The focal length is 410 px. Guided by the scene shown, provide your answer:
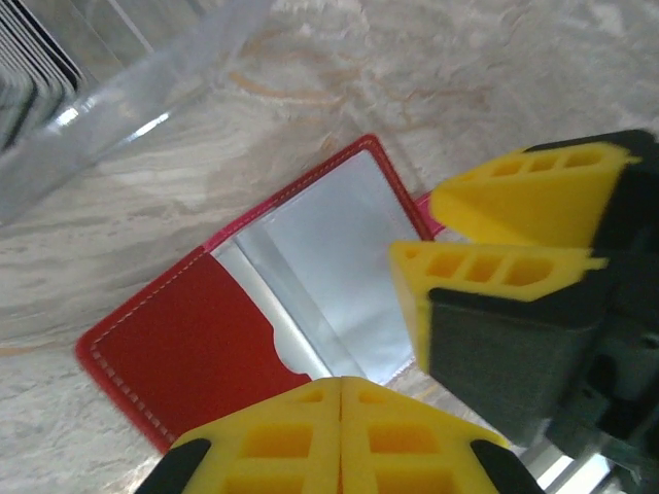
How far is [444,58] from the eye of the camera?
211mm

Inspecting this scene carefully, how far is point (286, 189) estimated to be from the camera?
0.174 meters

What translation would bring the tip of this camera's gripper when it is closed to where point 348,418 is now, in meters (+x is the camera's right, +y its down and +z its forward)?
(0.001, -0.006, -0.024)

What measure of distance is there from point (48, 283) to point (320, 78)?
13.6cm

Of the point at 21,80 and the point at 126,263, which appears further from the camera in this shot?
the point at 126,263

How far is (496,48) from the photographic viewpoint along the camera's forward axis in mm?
226

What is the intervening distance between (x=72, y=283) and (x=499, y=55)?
23.9 centimetres

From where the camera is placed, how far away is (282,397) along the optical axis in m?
0.078

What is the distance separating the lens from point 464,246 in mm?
115

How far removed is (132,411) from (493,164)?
160 mm

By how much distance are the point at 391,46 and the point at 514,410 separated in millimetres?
169

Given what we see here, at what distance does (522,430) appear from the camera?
11.1 cm

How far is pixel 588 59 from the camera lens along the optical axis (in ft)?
0.848

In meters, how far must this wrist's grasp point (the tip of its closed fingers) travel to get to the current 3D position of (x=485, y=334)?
0.038

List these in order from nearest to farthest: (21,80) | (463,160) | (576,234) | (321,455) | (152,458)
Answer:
(321,455), (21,80), (576,234), (152,458), (463,160)

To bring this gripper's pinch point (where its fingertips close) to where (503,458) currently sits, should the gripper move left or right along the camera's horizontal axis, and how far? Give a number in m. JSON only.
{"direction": "right", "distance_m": 0.023}

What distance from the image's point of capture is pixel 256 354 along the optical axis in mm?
163

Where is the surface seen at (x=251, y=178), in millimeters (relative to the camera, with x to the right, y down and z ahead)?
(-35, -29, 169)

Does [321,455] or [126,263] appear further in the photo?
[126,263]

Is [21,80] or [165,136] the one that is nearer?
[21,80]

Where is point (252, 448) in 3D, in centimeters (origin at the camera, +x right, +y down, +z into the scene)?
(-1.4, 3.4, 6.7)

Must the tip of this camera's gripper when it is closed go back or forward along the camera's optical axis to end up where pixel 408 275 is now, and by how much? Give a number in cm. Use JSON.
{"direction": "forward", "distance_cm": 2.5}

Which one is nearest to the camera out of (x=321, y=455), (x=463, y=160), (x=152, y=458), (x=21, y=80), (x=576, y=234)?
(x=321, y=455)

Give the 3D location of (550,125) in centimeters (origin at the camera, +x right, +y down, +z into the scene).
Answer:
(13.2, -7.5, 24.4)

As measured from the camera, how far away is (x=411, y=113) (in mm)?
202

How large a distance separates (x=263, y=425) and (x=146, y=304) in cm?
9.7

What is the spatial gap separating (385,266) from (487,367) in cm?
9.6
